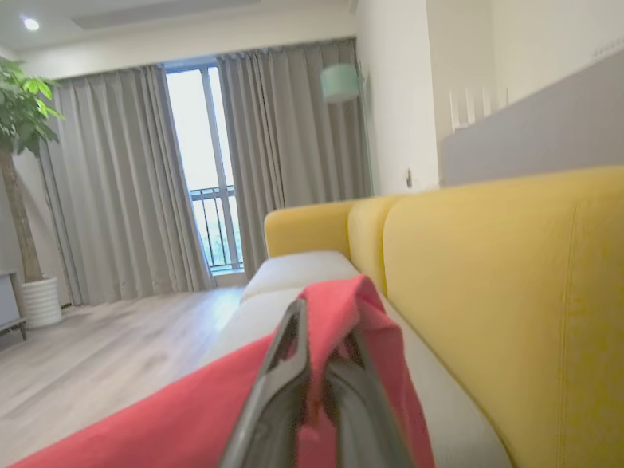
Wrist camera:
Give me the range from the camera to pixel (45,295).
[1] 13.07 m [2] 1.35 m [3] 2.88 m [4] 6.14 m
[3]
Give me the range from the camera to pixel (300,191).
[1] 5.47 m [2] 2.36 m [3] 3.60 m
[3]
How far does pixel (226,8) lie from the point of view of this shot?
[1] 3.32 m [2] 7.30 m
[1]
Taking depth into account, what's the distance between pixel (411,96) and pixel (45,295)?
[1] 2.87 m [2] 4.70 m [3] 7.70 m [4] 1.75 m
[1]
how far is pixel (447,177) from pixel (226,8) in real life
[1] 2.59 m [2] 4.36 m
[1]
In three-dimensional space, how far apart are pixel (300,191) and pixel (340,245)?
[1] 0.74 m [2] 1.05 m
[2]
